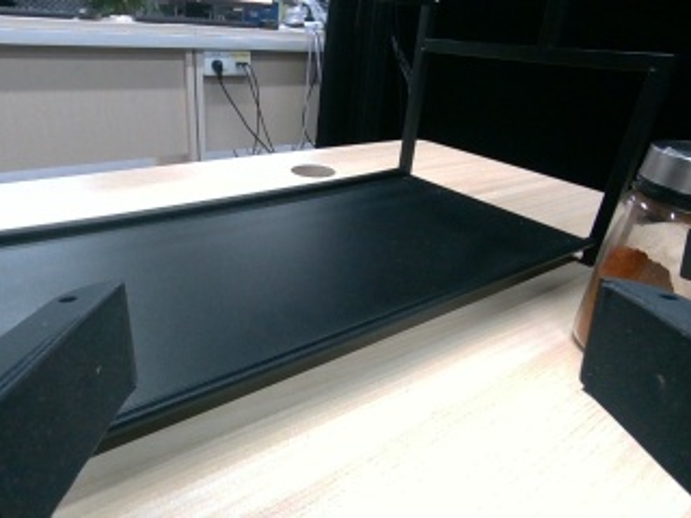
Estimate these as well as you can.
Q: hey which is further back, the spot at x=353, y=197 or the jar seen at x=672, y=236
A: the spot at x=353, y=197
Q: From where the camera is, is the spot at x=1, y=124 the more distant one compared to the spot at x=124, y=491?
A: yes
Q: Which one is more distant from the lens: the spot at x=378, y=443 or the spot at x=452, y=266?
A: the spot at x=452, y=266
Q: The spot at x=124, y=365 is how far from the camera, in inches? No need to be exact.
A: approx. 4 inches
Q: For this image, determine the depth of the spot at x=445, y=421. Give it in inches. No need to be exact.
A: approx. 8 inches
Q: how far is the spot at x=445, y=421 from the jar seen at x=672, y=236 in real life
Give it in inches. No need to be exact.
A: approx. 5 inches
